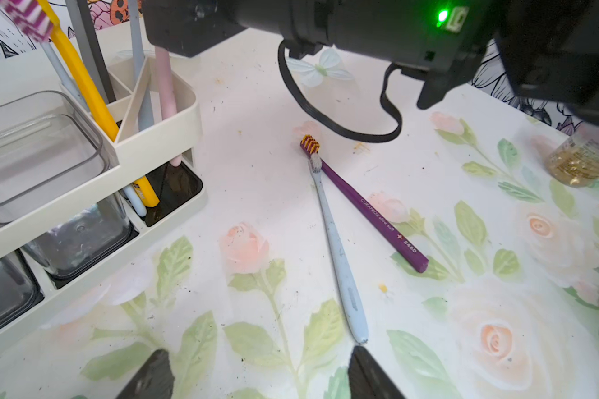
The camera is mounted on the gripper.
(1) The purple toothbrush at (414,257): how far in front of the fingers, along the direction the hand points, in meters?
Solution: About 0.166 meters
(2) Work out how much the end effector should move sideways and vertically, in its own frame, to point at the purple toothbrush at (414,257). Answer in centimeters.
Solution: 14.2 centimeters to the right, 8.8 centimeters down
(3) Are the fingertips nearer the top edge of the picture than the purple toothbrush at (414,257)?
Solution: No
